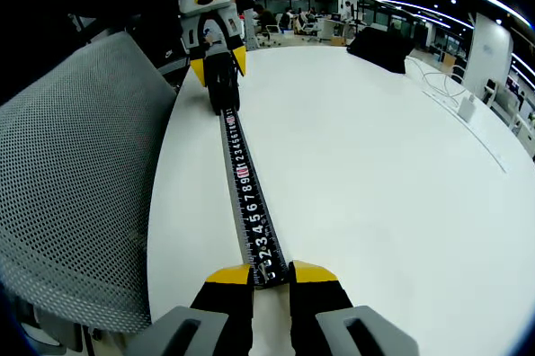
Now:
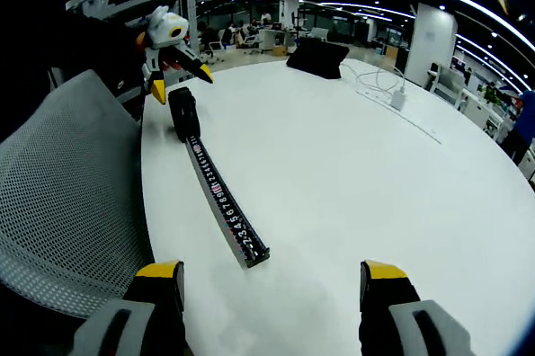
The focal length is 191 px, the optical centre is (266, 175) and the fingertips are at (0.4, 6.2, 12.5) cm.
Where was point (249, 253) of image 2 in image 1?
[262, 274]
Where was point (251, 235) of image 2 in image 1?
[272, 248]
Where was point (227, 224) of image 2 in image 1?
[245, 224]
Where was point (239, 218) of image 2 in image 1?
[262, 218]
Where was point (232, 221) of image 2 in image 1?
[252, 221]
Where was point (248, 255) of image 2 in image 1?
[261, 276]
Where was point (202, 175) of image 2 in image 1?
[229, 152]
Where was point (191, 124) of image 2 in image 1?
[229, 95]
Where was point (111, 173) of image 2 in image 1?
[134, 145]
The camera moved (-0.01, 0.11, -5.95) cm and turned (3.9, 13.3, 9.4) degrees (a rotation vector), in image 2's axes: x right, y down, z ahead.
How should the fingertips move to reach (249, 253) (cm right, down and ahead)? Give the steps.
In image 1: (262, 274)
Lens distortion: small
Without the rotation = (262, 274) rotated by (-3.9, -13.3, -9.4) degrees = (234, 297)
Parallax in y = 297 - 253 = 44 px
Pixels from centre = 297 - 175 = 122 px
Depth = (focal length · move down - pixels from centre · move ahead) / parallax = (191 · 0.11 - 122 · (-5.95)) / 44 = (21.01 - (-725.9)) / 44 = 746.91 / 44 = 17.0 cm
Right of the camera ≈ -1.6 cm
Down from the camera ≈ 7.5 cm
Offset = (right, down, depth) - fingertips = (-1.6, 7.5, 17.0) - (0.4, 6.2, 12.5) = (-2.0, 1.3, 4.5) cm
Between the fingers? no
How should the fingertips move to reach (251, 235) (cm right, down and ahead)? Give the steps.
In image 1: (272, 248)
Lens distortion: small
Without the rotation = (272, 248) rotated by (-3.9, -13.3, -9.4) degrees = (240, 266)
Parallax in y = 266 - 235 = 31 px
Pixels from centre = 266 - 175 = 91 px
Depth = (focal length · move down - pixels from centre · move ahead) / parallax = (191 · 0.11 - 91 · (-5.95)) / 31 = (21.01 - (-541.45)) / 31 = 562.46 / 31 = 18.1 cm
Right of the camera ≈ -1.5 cm
Down from the camera ≈ 6.0 cm
Offset = (right, down, depth) - fingertips = (-1.5, 6.0, 18.1) - (0.4, 6.2, 12.5) = (-1.9, -0.2, 5.6) cm
Between the fingers? no
